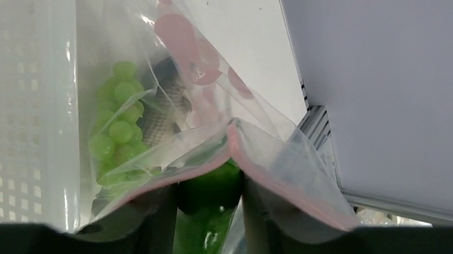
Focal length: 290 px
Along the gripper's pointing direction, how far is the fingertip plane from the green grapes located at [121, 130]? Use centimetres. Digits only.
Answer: 9.8
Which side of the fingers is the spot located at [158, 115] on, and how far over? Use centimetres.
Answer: left by 6.4
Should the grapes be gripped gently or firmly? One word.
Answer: Gently
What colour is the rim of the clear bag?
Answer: Pink
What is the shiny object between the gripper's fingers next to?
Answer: The clear plastic bag
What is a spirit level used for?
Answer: It is used to check whether a surface is perfectly horizontal or vertical.
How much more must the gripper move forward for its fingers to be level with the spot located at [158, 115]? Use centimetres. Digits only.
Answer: 15.0
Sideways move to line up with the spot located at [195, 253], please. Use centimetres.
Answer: left by 0.6
